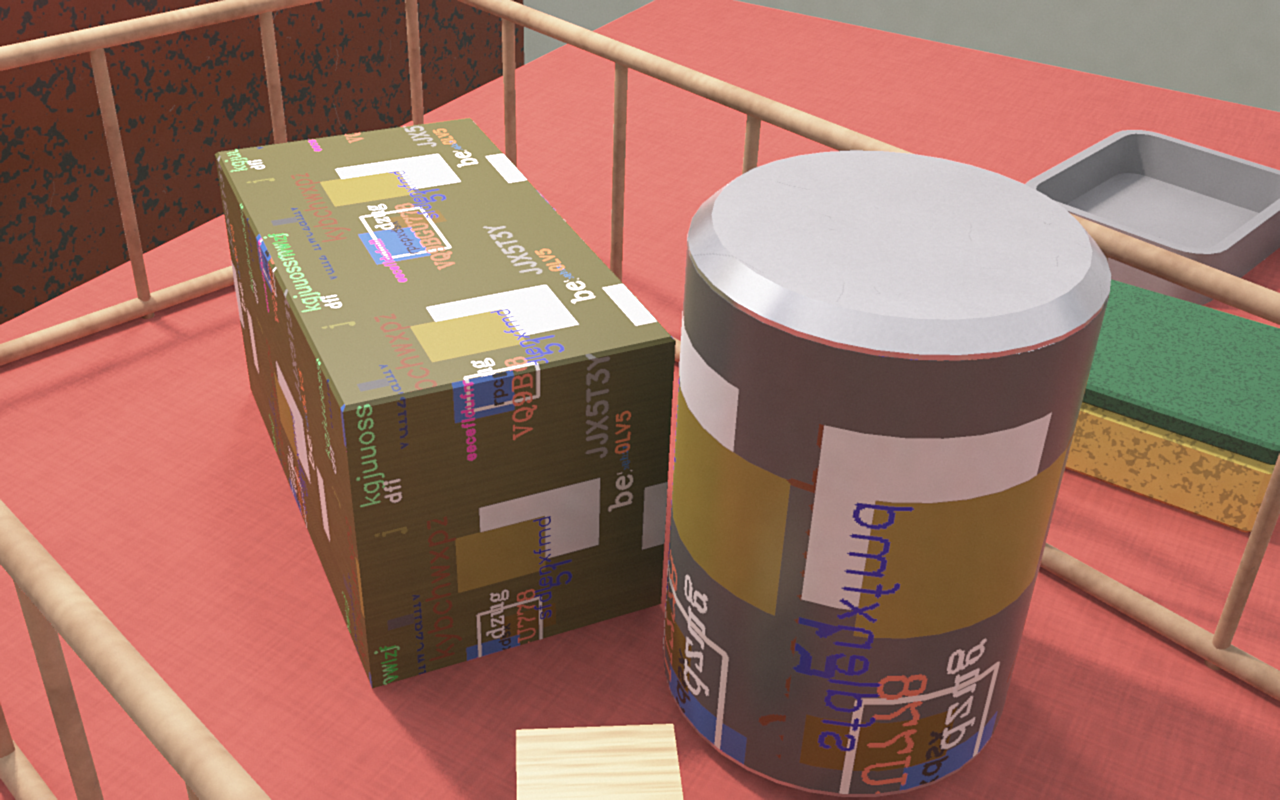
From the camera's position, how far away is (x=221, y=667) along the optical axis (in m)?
0.294

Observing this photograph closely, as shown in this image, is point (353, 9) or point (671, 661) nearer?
point (671, 661)

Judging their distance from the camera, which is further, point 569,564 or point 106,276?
point 106,276

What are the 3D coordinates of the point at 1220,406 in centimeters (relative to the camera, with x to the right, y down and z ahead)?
(14.8, 0.2, 34.3)

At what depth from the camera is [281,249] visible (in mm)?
301

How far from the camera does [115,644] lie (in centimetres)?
17.3

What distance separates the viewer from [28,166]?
0.530m

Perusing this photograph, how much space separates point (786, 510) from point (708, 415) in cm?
2.2

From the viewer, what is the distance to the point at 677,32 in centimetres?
66.1

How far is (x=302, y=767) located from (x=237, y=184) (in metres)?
0.142

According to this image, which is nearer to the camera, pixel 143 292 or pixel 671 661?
pixel 671 661

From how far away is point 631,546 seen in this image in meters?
0.301

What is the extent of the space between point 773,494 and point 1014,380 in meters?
0.045

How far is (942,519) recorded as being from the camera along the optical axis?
0.747 feet

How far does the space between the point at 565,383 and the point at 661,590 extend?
2.65 inches

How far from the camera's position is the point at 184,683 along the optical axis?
29.0 cm

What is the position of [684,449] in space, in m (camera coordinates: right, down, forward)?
(0.008, 0.009, 0.253)
